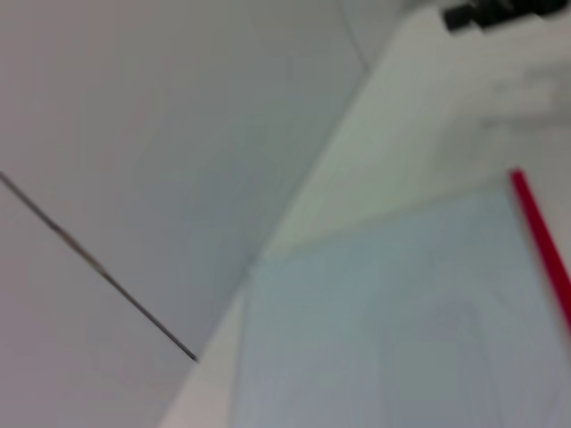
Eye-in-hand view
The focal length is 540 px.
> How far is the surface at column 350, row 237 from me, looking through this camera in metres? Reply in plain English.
Somewhere near 0.44 m.
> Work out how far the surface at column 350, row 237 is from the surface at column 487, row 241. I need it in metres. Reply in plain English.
About 0.11 m, straight-line.
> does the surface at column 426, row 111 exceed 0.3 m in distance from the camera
Yes
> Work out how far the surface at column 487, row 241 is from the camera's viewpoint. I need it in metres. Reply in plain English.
Maybe 0.37 m.
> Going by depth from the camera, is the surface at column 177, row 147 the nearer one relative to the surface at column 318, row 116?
Yes
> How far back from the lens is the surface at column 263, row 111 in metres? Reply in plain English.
0.51 m, roughly.
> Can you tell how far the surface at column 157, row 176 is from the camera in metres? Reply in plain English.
Roughly 0.41 m.
